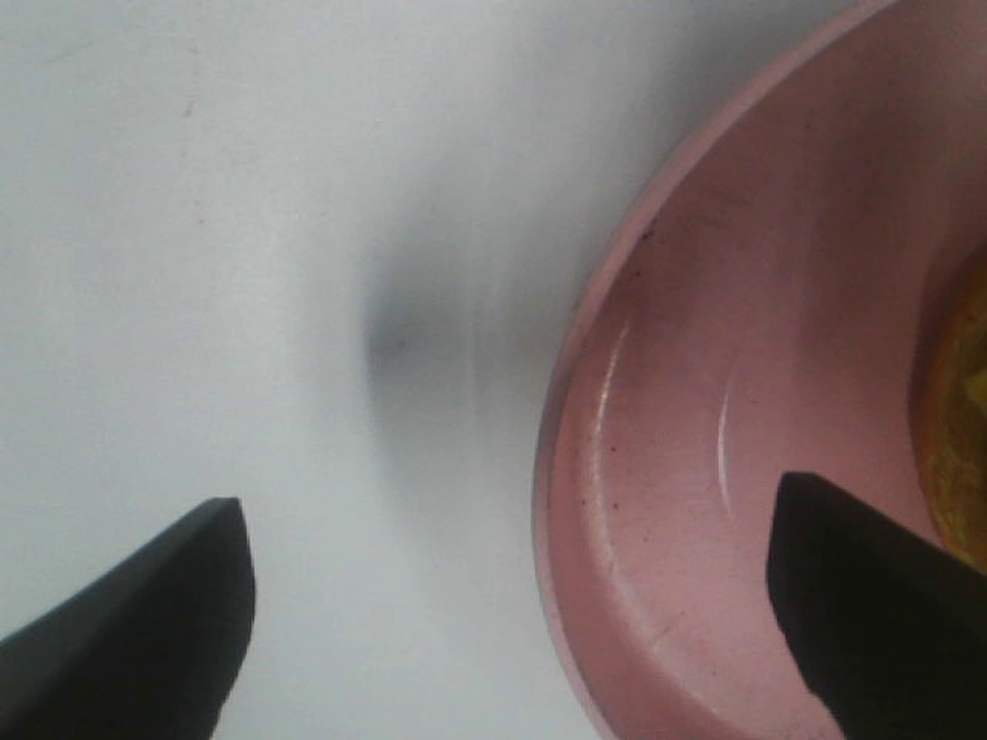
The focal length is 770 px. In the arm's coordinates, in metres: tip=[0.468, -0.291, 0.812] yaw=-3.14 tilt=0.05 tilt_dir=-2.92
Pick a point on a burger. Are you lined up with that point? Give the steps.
Burger: pixel (963, 410)
Going straight down, the gripper lands at: (477, 398)
Offset right in the image: about 0.099 m
Offset up in the image: about 0.004 m
Image right, in the arm's axes = (cos(yaw), sin(yaw)) = (cos(-3.14), sin(-3.14)) = (-1.000, -0.002)
Image up, in the arm's axes = (-sin(yaw), cos(yaw)) = (0.002, -1.000)
Move = offset right * image right + offset up * image up = 0.099 * (-1.000, -0.002) + 0.004 * (0.002, -1.000) = (-0.099, -0.004) m
New position = tip + move = (0.468, -0.291) + (-0.099, -0.004) = (0.369, -0.295) m
Length of the move = sqrt((-0.099)^2 + (-0.004)^2) = 0.099 m
Lined up (within 0.02 m)? 0.099 >= 0.02, so no
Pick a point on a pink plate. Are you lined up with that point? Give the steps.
Pink plate: pixel (694, 463)
Going straight down, the gripper lands at: (477, 398)
Offset right in the image: about 0.048 m
Offset up in the image: about -0.012 m
Image right, in the arm's axes = (cos(yaw), sin(yaw)) = (cos(-3.14), sin(-3.14)) = (-1.000, -0.002)
Image up, in the arm's axes = (-sin(yaw), cos(yaw)) = (0.002, -1.000)
Move = offset right * image right + offset up * image up = 0.048 * (-1.000, -0.002) + (-0.012) * (0.002, -1.000) = (-0.048, 0.012) m
New position = tip + move = (0.468, -0.291) + (-0.048, 0.012) = (0.420, -0.279) m
Length of the move = sqrt((-0.048)^2 + 0.012^2) = 0.049 m
Lined up (within 0.02 m)? 0.049 >= 0.02, so no
